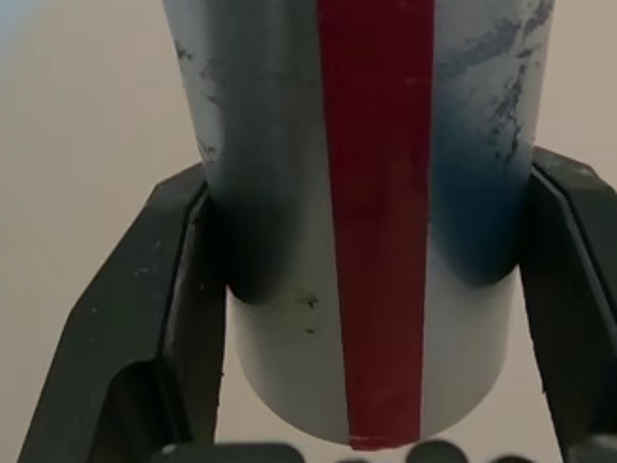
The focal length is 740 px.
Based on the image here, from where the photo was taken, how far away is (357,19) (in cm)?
8.0

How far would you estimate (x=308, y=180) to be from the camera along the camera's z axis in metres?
0.097

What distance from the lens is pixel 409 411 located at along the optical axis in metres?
0.129

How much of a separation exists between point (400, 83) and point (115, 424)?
51 mm

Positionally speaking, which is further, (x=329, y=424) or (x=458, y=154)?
(x=329, y=424)

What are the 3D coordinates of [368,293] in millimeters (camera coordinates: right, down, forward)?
(9, 9, 110)

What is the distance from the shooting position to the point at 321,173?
95 mm

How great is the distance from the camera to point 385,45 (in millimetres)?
82

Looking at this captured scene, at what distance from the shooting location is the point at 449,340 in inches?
4.77

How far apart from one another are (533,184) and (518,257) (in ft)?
0.049

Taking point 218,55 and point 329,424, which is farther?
point 329,424

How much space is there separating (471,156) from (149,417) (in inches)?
2.07

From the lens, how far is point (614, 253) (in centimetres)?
9.7

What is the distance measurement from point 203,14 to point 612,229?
0.203 feet

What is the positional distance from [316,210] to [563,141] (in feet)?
0.764

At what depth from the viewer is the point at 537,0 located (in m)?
0.090

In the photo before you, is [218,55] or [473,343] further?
[473,343]

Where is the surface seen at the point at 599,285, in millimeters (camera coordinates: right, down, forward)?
(37, 7, 94)

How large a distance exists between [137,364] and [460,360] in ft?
0.198

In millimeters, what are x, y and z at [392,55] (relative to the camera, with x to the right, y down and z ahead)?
(10, -20, 83)

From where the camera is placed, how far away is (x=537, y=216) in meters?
0.116
